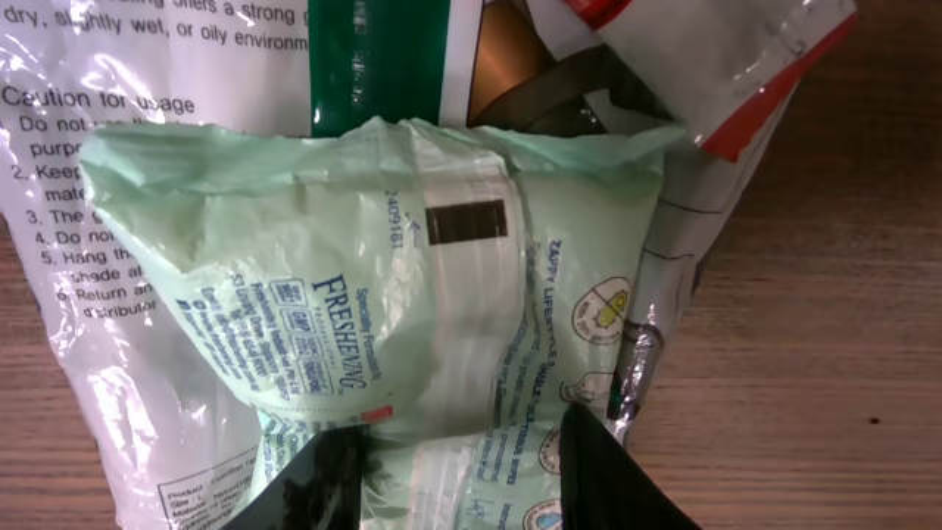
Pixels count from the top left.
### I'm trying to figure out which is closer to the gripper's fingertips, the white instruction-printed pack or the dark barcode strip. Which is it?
the dark barcode strip

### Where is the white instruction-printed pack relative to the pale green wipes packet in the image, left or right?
left

